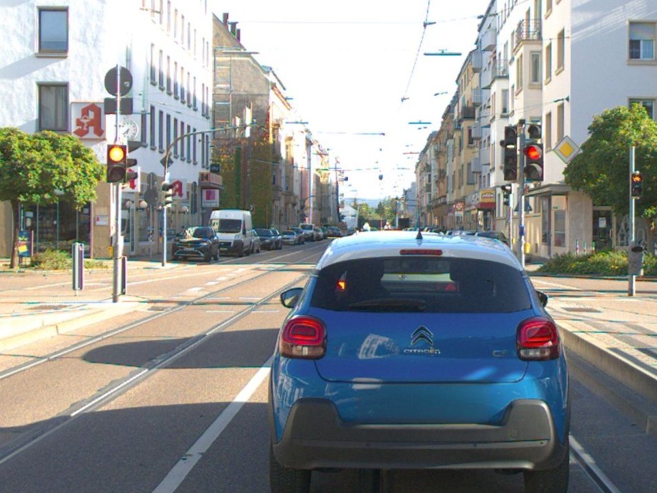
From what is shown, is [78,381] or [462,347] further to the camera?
[78,381]

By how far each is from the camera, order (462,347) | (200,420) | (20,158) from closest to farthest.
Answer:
(462,347) → (200,420) → (20,158)

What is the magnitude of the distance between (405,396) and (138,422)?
12.1 feet

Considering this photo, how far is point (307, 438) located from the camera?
5821 millimetres

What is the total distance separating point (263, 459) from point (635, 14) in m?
43.7

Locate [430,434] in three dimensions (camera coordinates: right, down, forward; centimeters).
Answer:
(53, 93, 572)

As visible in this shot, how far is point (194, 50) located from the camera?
68911 mm

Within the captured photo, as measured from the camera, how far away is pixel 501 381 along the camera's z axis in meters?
5.76

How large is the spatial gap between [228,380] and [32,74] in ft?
132

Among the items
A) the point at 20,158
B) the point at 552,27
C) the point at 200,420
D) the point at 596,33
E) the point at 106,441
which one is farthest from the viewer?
the point at 552,27

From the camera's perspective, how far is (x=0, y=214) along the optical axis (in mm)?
48901

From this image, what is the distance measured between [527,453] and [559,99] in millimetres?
46429

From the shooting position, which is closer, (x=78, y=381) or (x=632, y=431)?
(x=632, y=431)

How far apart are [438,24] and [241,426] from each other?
50.7 feet

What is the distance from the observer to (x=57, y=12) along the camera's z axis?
48867mm

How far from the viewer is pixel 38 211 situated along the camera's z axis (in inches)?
1950

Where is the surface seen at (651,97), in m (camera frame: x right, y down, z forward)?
(14.18, -6.21, 47.48)

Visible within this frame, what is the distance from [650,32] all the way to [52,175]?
2622 cm

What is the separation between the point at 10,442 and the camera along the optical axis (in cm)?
827

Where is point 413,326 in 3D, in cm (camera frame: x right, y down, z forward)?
(46, 40, 586)

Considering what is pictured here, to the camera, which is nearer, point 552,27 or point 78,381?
point 78,381

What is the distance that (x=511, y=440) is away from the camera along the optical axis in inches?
224

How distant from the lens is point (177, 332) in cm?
1653
